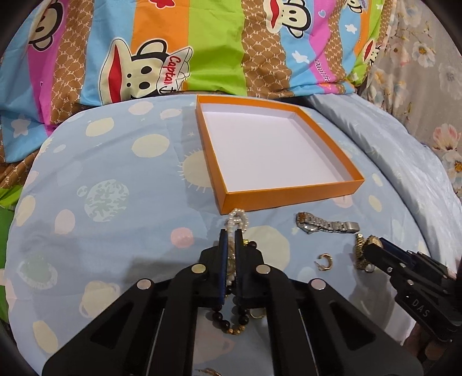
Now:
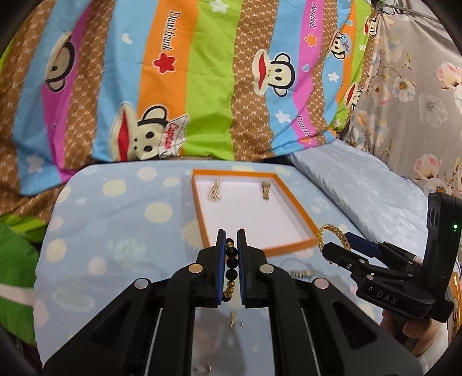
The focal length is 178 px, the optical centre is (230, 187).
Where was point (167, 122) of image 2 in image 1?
[167, 55]
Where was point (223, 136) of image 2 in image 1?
[233, 71]
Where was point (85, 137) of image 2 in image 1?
[71, 84]
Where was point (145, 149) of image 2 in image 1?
[141, 86]
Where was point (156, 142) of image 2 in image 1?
[153, 77]
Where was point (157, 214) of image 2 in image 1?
[149, 147]
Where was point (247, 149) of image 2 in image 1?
[262, 87]
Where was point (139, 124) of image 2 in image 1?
[133, 59]
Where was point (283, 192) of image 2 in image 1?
[308, 127]
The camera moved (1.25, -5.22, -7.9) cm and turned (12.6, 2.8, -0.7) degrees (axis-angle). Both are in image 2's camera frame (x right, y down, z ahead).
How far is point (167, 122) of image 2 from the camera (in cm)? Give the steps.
Same point in image 1: (167, 55)
Lens distortion: too large to triangulate
Depth by eye ≈ 42.2 cm
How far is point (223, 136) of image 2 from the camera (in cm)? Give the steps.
Same point in image 1: (233, 71)
Lens distortion: too large to triangulate
Depth by eye ≈ 49.8 cm
